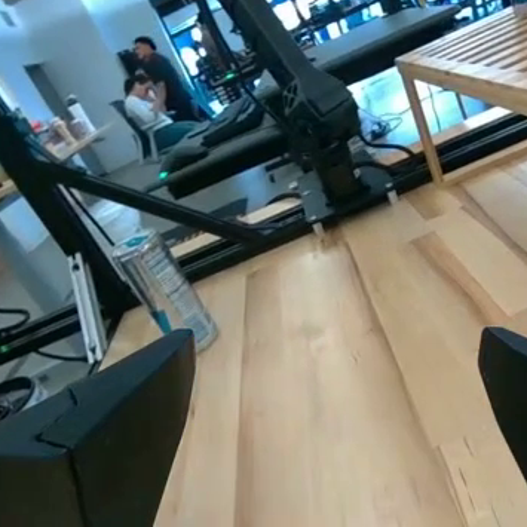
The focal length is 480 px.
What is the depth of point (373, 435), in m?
0.33
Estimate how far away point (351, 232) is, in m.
0.61
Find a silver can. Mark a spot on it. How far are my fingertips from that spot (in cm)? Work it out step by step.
Where the fingertips would meet: at (342, 344), depth ~ 10.9 cm
Silver can: at (144, 260), depth ~ 46.2 cm
Forward = object depth - fingertip depth = 46.2 - 10.9 = 35.3 cm
Right of the fingertips ~ -15.6 cm
Down from the fingertips ~ -2.0 cm
Straight-line distance = sqrt(forward**2 + right**2 + down**2) = sqrt(35.3**2 + (-15.6)**2 + (-2.0)**2) = 38.6 cm
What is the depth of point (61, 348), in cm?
68.7
